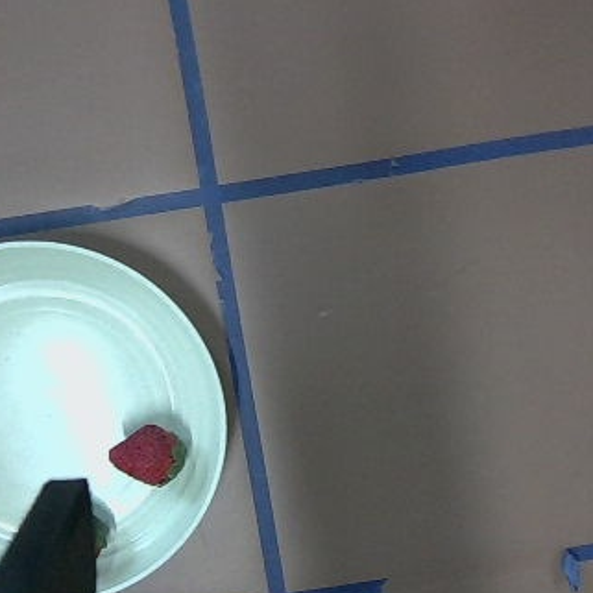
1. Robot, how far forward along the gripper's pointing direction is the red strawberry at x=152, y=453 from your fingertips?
That'd be 27.5 cm.
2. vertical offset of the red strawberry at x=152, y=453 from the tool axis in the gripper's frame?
You'd move 10.6 cm down.
